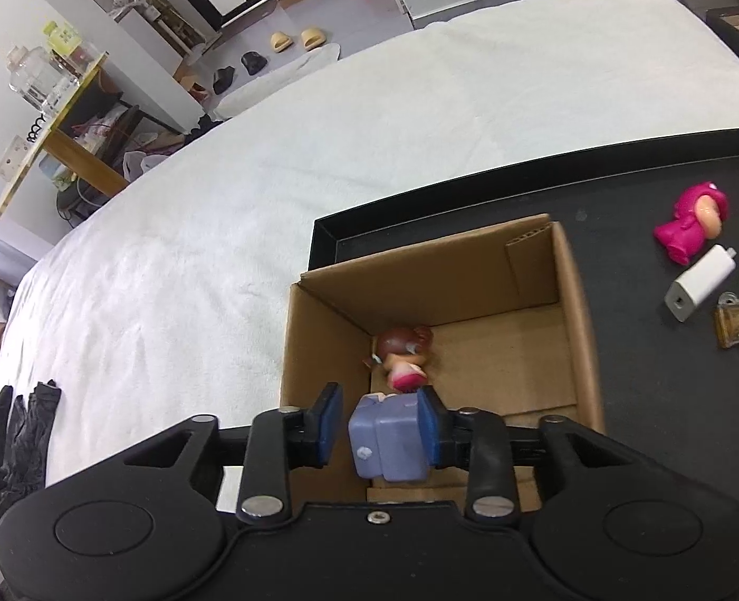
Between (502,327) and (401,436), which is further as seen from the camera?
(502,327)

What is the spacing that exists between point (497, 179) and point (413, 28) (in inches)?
49.94

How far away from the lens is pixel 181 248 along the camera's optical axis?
0.453m

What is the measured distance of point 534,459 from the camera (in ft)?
0.270

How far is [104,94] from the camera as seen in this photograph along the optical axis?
3.393ft

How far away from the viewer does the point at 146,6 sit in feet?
5.694

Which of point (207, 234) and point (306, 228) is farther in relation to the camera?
point (207, 234)

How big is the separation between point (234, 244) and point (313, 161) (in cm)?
12.1

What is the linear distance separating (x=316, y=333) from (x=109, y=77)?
4.942ft

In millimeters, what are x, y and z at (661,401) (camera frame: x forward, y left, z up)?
(177, -169, -59)

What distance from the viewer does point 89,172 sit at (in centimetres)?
80.1

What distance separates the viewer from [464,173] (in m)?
0.307

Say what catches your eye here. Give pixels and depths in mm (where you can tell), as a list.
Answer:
- white fuzzy cloth (347, 125): 397 mm
- glass jar (33, 77)
- wooden shelf (52, 125)

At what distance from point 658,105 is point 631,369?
0.768 feet

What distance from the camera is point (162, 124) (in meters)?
1.333

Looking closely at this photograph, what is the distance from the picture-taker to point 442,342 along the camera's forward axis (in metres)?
0.241

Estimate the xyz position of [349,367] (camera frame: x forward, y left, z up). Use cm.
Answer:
(23.3, 1.2, -4.0)

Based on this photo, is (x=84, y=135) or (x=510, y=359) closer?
(x=510, y=359)
